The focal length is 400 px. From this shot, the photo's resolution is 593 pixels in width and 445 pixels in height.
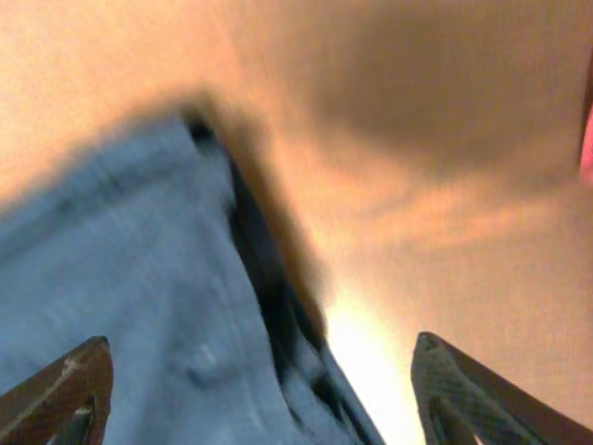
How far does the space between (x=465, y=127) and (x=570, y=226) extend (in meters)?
0.065

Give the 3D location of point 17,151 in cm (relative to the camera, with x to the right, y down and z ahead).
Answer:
(-18.0, -4.6, 24.2)

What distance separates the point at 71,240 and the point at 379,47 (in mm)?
209

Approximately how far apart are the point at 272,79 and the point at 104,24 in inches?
4.40

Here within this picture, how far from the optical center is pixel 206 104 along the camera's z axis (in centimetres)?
22.0

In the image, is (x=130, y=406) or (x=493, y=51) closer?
(x=493, y=51)

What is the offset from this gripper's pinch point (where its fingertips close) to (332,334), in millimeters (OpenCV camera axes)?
(28, 24, 118)

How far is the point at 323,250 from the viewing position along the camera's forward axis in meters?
0.212

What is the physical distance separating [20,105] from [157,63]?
0.100m

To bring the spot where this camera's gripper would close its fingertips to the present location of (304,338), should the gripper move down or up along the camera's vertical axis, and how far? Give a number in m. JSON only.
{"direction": "down", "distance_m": 0.027}

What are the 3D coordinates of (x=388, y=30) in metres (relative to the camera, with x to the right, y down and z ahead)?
(0.045, -0.096, 0.203)

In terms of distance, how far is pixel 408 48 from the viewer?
0.202 m

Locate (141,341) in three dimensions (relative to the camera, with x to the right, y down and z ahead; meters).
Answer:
(-0.092, 0.071, 0.231)

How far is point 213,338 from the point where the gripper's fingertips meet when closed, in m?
0.138

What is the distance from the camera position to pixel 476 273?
200 millimetres

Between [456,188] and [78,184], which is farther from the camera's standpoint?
[78,184]

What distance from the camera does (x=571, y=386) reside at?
19.5 cm

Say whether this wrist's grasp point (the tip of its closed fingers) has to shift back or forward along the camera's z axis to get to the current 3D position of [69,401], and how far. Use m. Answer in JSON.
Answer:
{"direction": "back", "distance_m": 0.023}

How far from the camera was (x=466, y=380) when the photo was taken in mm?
75

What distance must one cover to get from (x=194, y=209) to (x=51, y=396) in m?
0.163

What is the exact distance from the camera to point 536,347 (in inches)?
7.74

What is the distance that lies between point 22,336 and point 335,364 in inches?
7.92

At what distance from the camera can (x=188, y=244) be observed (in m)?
0.224

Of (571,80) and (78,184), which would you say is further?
(78,184)

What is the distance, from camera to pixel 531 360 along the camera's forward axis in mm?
197
